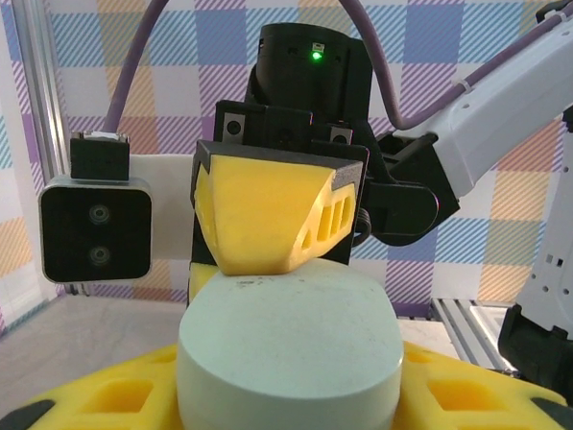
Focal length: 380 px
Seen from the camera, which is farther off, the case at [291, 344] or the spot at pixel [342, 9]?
spot at pixel [342, 9]
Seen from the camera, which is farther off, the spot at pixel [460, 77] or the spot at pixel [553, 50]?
spot at pixel [460, 77]
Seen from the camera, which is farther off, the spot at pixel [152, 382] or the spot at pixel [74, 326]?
spot at pixel [74, 326]
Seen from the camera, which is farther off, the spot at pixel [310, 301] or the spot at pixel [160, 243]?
spot at pixel [160, 243]
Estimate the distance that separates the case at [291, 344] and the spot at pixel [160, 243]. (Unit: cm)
14.1
